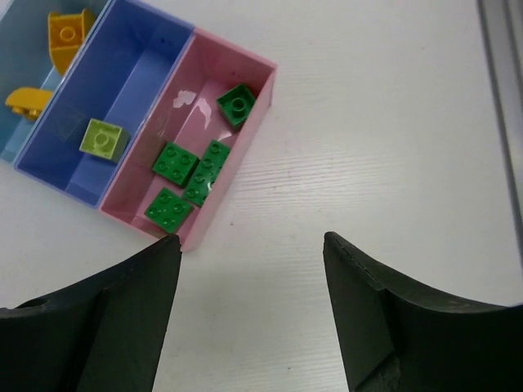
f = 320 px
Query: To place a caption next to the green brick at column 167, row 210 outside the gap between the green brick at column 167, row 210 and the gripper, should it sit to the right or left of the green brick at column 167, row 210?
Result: left
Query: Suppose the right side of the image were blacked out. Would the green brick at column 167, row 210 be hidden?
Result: no
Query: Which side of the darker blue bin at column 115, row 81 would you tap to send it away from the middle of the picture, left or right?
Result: right
